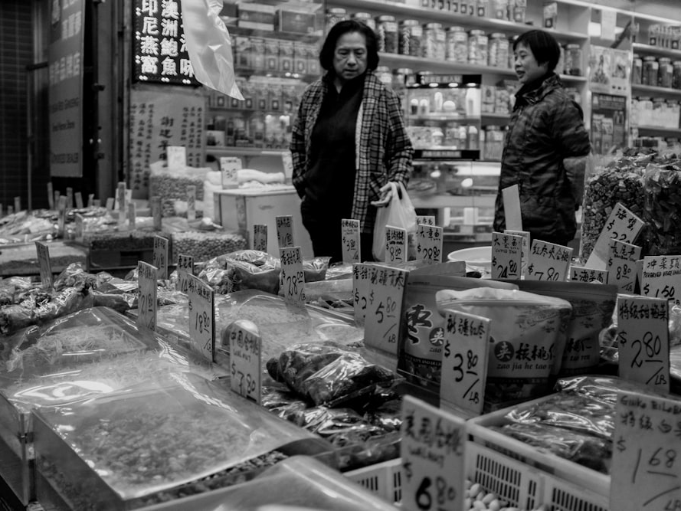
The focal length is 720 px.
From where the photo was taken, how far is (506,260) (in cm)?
154

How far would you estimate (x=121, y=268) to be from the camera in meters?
3.27

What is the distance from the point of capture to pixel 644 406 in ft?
2.31

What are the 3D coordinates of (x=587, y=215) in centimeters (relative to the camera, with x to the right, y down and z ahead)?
(68, -11, 199)

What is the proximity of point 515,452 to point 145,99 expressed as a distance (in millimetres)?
4625

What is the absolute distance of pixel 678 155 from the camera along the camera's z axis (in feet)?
6.39

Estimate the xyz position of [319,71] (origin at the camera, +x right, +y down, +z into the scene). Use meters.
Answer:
(-0.17, -1.41, 5.54)

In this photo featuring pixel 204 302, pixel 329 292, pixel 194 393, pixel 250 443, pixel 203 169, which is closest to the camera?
pixel 250 443

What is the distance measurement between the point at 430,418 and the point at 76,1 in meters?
5.12

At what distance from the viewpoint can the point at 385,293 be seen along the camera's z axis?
1.23 metres

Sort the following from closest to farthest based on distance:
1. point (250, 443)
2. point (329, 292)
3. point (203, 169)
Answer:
point (250, 443)
point (329, 292)
point (203, 169)

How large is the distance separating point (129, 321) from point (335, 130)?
175 cm

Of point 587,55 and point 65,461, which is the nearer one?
point 65,461

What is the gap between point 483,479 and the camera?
91 centimetres

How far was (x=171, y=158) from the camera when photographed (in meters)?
4.27

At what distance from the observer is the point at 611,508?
2.43 feet

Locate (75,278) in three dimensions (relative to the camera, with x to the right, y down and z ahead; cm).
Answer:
(-71, 6, 191)

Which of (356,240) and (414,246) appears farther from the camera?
(414,246)

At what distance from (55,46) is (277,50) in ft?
5.58

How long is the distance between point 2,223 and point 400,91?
3.31 meters

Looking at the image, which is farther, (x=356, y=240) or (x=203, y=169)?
(x=203, y=169)

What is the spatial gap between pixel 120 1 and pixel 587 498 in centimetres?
498

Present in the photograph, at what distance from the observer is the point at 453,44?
6234mm
